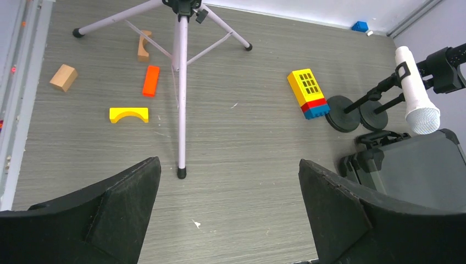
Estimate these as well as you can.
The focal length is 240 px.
Which side of the white microphone, right or left as the camera sees it, would you poke so that it slides farther from the yellow block located at x=118, y=112?
Answer: Left.
If the yellow block located at x=118, y=112 is towed to the right on screen, is it being pulled toward the white microphone?
Answer: Yes.
